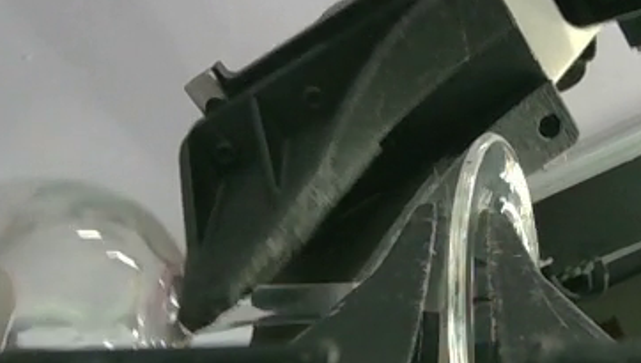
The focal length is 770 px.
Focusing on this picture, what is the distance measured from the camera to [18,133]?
0.779m

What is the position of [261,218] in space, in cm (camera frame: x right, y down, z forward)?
(-1.3, 0.8, 18.3)

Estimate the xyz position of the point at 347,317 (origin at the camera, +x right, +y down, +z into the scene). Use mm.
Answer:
(4, 16, 91)

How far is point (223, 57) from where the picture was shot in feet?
2.411

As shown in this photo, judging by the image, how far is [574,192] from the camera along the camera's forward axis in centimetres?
94.9

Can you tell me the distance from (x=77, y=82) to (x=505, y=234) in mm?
683

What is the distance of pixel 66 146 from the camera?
2.591 feet

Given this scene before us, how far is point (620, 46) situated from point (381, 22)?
1.983 feet

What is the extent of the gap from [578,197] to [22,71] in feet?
2.097

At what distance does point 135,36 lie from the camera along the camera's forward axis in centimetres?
72.1

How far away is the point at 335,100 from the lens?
218 mm

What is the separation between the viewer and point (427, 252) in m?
0.114

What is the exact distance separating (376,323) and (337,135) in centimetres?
10.4

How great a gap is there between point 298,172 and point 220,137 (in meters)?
0.041

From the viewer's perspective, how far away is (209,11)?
0.708 m

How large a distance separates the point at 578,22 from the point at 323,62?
8.9 cm

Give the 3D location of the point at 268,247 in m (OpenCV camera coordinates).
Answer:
(-0.010, 0.014, 0.172)

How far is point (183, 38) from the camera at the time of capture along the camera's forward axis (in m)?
0.723
